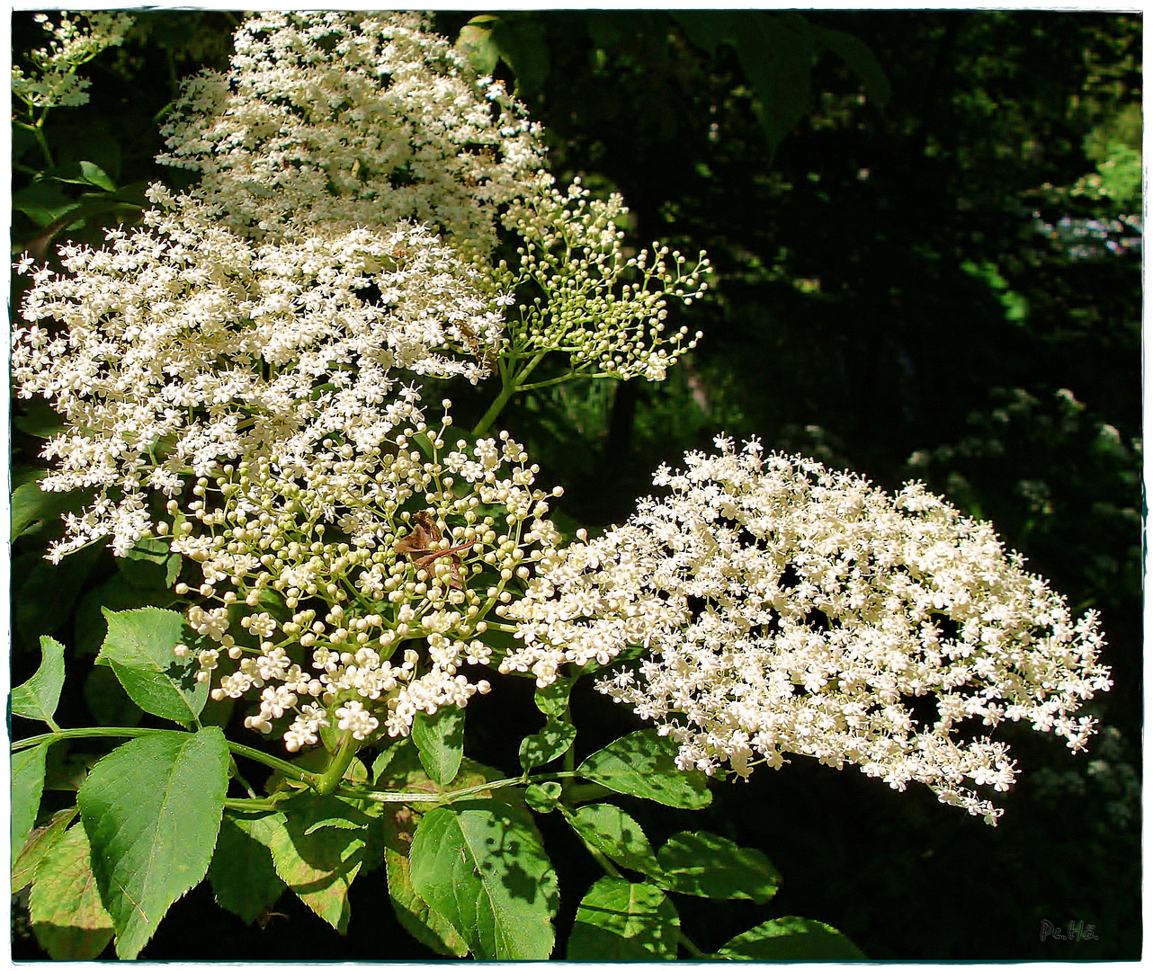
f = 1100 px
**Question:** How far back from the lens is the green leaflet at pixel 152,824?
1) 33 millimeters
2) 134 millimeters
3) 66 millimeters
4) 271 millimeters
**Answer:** 4) 271 millimeters

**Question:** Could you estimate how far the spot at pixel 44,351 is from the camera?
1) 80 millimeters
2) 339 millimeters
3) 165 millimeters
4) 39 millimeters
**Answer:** 2) 339 millimeters

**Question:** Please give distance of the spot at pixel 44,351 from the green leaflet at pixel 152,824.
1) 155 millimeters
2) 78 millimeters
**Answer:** 1) 155 millimeters

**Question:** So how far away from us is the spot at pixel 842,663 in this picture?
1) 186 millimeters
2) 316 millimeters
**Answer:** 2) 316 millimeters

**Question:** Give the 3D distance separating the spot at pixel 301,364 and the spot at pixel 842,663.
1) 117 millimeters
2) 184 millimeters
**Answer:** 2) 184 millimeters

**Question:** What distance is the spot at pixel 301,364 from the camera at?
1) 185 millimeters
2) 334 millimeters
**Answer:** 2) 334 millimeters

